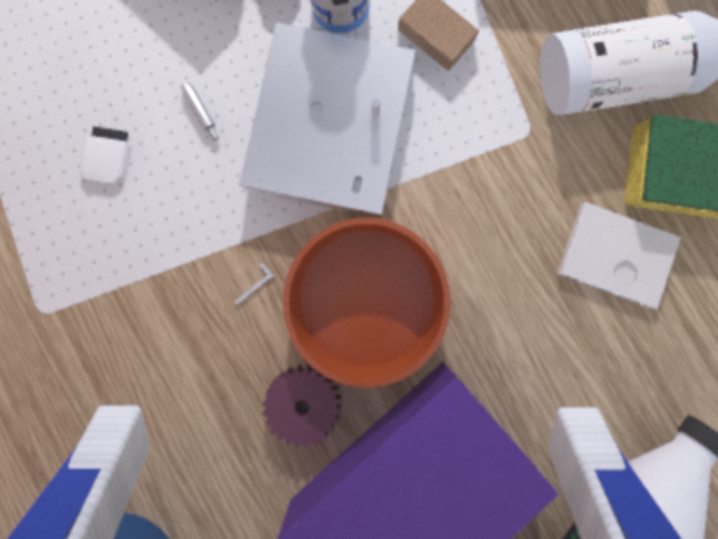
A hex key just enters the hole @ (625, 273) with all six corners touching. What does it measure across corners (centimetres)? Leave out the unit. 1.8
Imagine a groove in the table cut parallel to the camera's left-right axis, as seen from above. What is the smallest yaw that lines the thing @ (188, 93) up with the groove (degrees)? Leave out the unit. 59
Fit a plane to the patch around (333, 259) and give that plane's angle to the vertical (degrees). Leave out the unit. 90
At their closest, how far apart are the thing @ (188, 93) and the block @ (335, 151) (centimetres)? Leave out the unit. 2.9
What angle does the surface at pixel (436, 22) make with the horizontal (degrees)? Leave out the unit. 0
